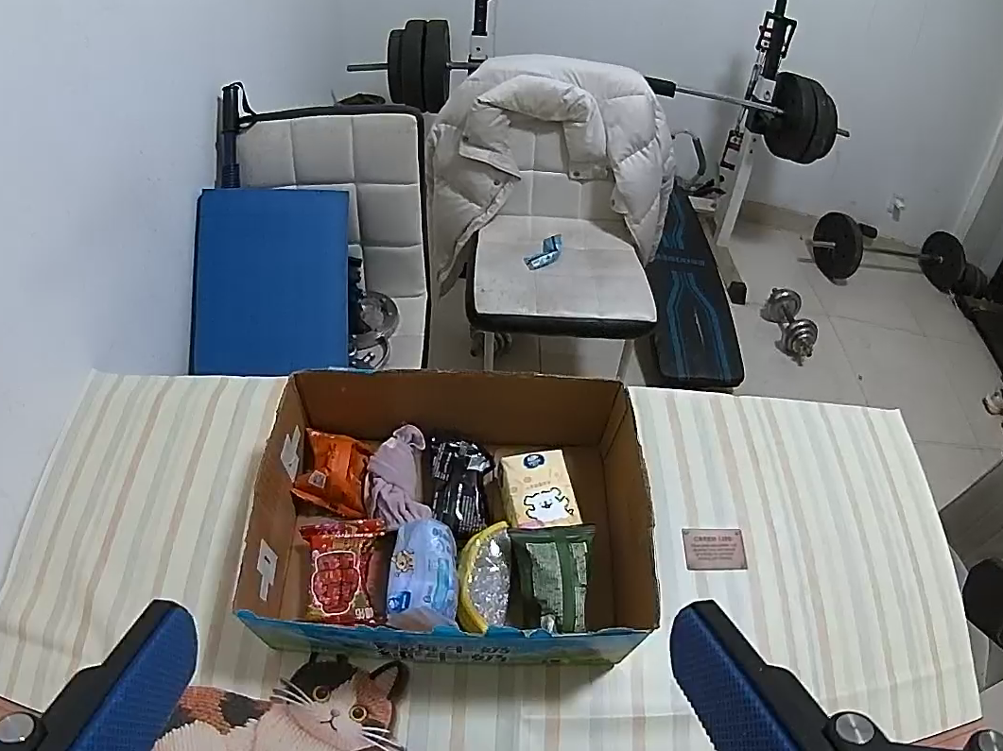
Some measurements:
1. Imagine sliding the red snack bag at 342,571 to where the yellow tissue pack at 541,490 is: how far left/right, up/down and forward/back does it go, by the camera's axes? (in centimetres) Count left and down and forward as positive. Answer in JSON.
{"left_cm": -18.5, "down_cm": -7.0, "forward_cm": 3.2}
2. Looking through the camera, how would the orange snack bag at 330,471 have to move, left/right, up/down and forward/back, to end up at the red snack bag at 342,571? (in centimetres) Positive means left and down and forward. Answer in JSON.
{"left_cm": -1.9, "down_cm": 8.7, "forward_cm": -5.0}
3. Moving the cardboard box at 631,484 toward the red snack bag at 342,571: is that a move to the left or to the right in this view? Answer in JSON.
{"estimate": "left"}
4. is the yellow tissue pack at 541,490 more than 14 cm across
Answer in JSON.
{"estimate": false}
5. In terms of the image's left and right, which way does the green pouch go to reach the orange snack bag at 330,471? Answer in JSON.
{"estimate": "left"}
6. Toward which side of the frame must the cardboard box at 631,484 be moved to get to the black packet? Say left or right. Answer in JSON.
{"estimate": "left"}
